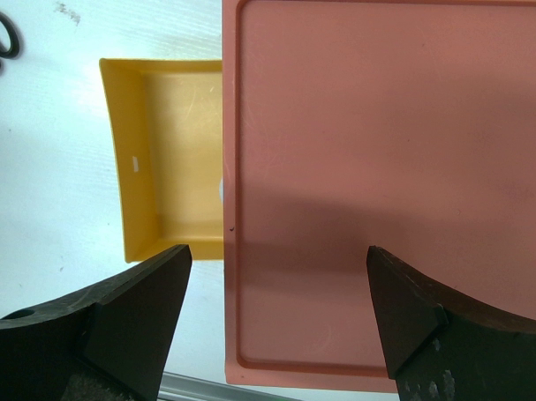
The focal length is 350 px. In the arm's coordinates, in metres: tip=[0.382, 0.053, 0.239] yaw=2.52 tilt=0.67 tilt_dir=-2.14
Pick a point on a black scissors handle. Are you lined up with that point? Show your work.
Black scissors handle: pixel (14, 53)
Going straight down, the gripper lands at: (278, 247)
Offset right in the picture ≈ -0.280 m
Offset up in the picture ≈ 0.133 m
Picture right, in the arm's axes = (cos(yaw), sin(yaw)) = (cos(2.52), sin(2.52)) = (-0.813, 0.582)
Picture up, in the arm's axes = (-sin(yaw), cos(yaw)) = (-0.582, -0.813)
Move = offset right × picture right + offset up × picture up = -0.280 × (-0.813, 0.582) + 0.133 × (-0.582, -0.813) = (0.150, -0.271) m
Target = tip + move = (0.382, 0.053) + (0.150, -0.271) = (0.532, -0.218) m
Length of the move = √(0.150² + (-0.271)²) = 0.310 m
Lined up (within 0.02 m)? 0.310 ≥ 0.02, so no
